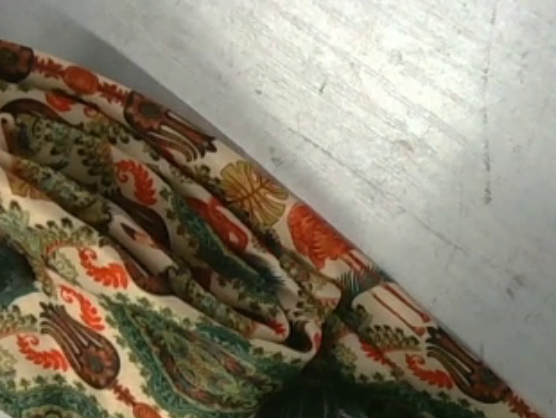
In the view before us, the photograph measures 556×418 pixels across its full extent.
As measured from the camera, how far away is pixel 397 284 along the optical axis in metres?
0.132

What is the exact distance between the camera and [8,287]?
0.130 m

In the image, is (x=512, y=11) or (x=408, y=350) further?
(x=408, y=350)

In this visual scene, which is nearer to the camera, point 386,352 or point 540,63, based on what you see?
point 540,63

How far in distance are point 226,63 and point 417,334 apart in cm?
6.1

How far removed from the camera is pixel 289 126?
0.131m

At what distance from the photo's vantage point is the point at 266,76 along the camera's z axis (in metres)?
0.130

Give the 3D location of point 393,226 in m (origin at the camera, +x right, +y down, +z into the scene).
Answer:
(0.021, 0.003, 0.128)

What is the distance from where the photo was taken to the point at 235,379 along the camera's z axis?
120 millimetres

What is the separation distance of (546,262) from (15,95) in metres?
0.095

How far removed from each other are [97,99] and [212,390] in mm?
56

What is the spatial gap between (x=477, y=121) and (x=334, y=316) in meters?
0.044

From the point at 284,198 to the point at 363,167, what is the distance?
0.055 feet

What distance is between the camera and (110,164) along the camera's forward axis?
12.8cm

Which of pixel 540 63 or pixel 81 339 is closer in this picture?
pixel 540 63

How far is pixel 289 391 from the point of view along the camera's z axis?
0.418 ft

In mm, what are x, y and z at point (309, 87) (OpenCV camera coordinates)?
(6, -21, 126)

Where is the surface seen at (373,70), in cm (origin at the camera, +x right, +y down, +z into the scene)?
(1.6, -2.3, 12.0)

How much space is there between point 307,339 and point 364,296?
0.016 meters

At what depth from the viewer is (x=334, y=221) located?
0.439 feet

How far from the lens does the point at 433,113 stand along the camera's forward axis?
117 millimetres
